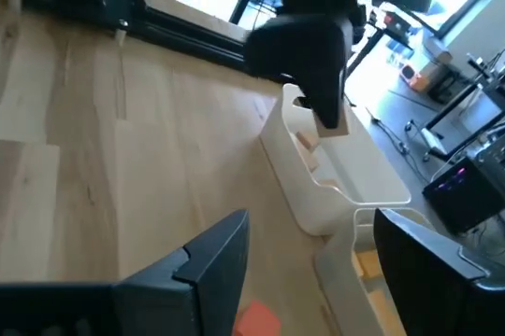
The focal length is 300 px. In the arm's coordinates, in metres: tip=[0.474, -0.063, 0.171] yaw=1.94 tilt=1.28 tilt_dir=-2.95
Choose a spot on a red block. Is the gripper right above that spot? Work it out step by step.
Red block: at (252, 317)
Where the gripper would land: below the picture
Offset right in the picture ≈ 0.044 m
Offset up in the picture ≈ 0.031 m
Picture right, in the arm's axes = (cos(yaw), sin(yaw)) = (cos(1.94), sin(1.94)) = (-0.361, 0.933)
Picture up, in the arm's axes = (-sin(yaw), cos(yaw)) = (-0.933, -0.361)
Move = offset right × picture right + offset up × picture up = 0.044 × (-0.361, 0.933) + 0.031 × (-0.933, -0.361) = (-0.045, 0.030) m
New position = tip + move = (0.474, -0.063) + (-0.045, 0.030) = (0.429, -0.033) m
Distance to move = √((-0.045)² + 0.030²) = 0.054 m
Lined up (within 0.02 m)? 0.054 ≥ 0.02, so no
